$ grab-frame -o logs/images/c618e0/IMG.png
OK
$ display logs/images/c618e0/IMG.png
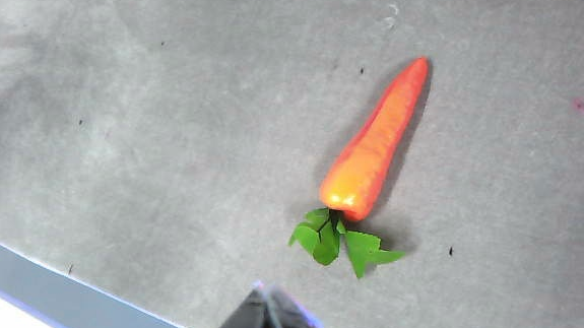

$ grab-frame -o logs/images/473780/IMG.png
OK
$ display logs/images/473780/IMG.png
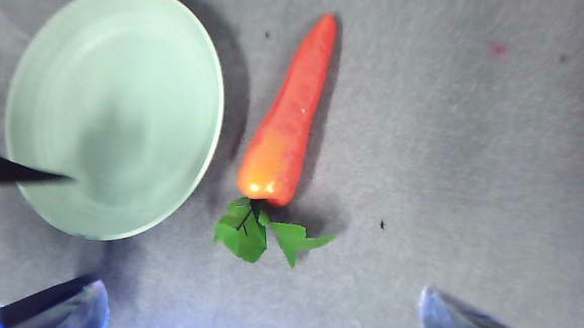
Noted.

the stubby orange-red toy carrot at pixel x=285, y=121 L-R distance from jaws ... Right: 1.3 cm.
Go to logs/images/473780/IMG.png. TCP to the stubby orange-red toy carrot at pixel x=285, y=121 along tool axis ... 19.5 cm.
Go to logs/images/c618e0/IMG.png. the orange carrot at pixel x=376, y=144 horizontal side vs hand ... Right.
